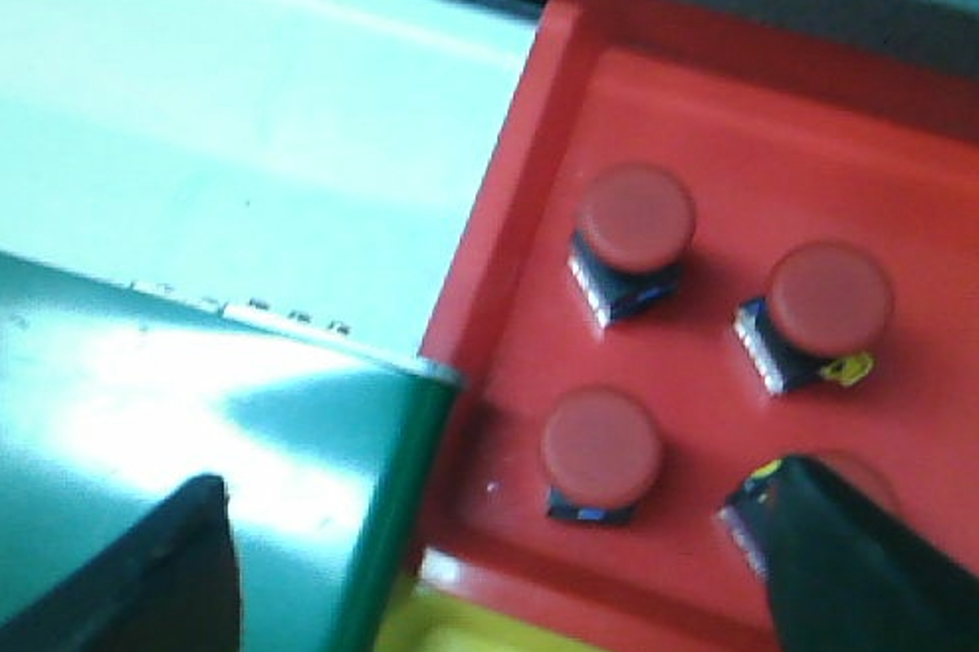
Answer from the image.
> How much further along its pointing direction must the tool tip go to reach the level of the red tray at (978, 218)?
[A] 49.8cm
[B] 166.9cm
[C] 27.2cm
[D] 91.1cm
[C] 27.2cm
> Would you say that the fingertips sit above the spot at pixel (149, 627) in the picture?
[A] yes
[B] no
[A] yes
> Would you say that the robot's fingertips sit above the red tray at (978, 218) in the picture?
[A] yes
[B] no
[B] no
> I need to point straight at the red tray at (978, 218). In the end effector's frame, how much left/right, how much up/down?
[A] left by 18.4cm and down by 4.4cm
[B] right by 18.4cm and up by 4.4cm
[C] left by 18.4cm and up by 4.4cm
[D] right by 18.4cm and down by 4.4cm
[D] right by 18.4cm and down by 4.4cm
